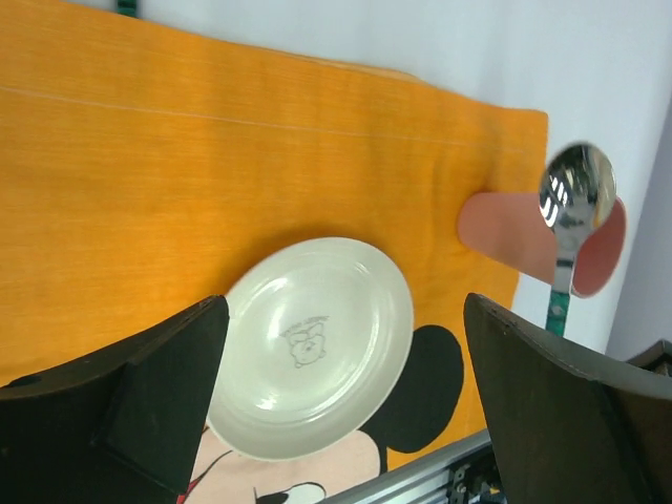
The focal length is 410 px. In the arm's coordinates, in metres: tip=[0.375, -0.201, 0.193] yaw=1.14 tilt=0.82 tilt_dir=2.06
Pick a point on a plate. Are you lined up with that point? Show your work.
Plate: pixel (318, 343)
Going straight down, the gripper lands at: (215, 230)
Offset right in the picture: about 0.082 m
Offset up in the picture: about -0.111 m
Picture right, in the arm's axes = (cos(yaw), sin(yaw)) = (cos(1.14), sin(1.14)) = (0.418, 0.909)
Picture up, in the arm's axes = (-sin(yaw), cos(yaw)) = (-0.909, 0.418)
Move = offset right * picture right + offset up * picture up = 0.082 * (0.418, 0.909) + (-0.111) * (-0.909, 0.418) = (0.135, 0.028) m
Target = tip + move = (0.375, -0.201) + (0.135, 0.028) = (0.510, -0.173) m
Distance to move = sqrt(0.135^2 + 0.028^2) = 0.138 m
Lined up (within 0.02 m)? 0.138 >= 0.02, so no
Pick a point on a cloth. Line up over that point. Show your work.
Cloth: pixel (169, 156)
Going straight down, the gripper lands at: (215, 230)
Offset right in the picture: about -0.026 m
Offset up in the picture: about 0.052 m
Picture right, in the arm's axes = (cos(yaw), sin(yaw)) = (cos(1.14), sin(1.14)) = (0.418, 0.909)
Picture up, in the arm's axes = (-sin(yaw), cos(yaw)) = (-0.909, 0.418)
Move = offset right * picture right + offset up * picture up = -0.026 * (0.418, 0.909) + 0.052 * (-0.909, 0.418) = (-0.058, -0.002) m
Target = tip + move = (0.375, -0.201) + (-0.058, -0.002) = (0.317, -0.203) m
Distance to move = sqrt((-0.058)^2 + (-0.002)^2) = 0.058 m
Lined up to begin with (within 0.02 m)? 0.058 >= 0.02, so no
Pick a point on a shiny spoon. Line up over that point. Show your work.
Shiny spoon: pixel (578, 189)
Going straight down, the gripper lands at: (215, 230)
Offset right in the picture: about 0.176 m
Offset up in the picture: about 0.030 m
Picture right, in the arm's axes = (cos(yaw), sin(yaw)) = (cos(1.14), sin(1.14)) = (0.418, 0.909)
Picture up, in the arm's axes = (-sin(yaw), cos(yaw)) = (-0.909, 0.418)
Move = offset right * picture right + offset up * picture up = 0.176 * (0.418, 0.909) + 0.030 * (-0.909, 0.418) = (0.046, 0.173) m
Target = tip + move = (0.375, -0.201) + (0.046, 0.173) = (0.421, -0.028) m
Distance to move = sqrt(0.046^2 + 0.173^2) = 0.179 m
Lined up to begin with (within 0.02 m)? 0.179 >= 0.02, so no
